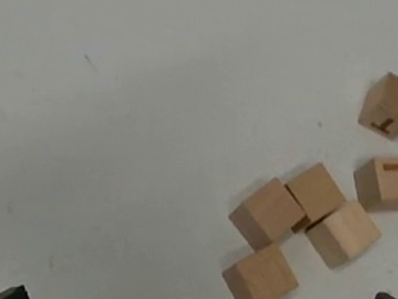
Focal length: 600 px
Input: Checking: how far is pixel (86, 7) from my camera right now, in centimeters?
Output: About 41.6 cm.
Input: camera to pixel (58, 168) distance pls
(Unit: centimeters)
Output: Roughly 36.8 cm from the viewpoint.
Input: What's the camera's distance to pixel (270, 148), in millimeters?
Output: 409 mm.
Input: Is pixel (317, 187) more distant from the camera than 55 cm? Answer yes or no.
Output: no
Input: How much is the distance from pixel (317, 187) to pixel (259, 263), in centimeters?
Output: About 6.4 cm, straight-line.
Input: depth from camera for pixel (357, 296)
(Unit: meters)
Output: Approximately 0.382 m.
